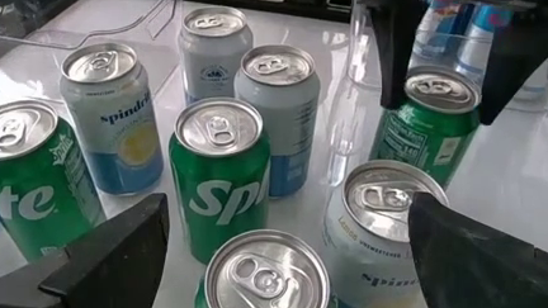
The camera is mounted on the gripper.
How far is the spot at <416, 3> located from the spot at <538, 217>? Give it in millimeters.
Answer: About 245 mm apart.
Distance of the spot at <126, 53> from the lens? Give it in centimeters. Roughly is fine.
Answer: Roughly 31 cm from the viewpoint.
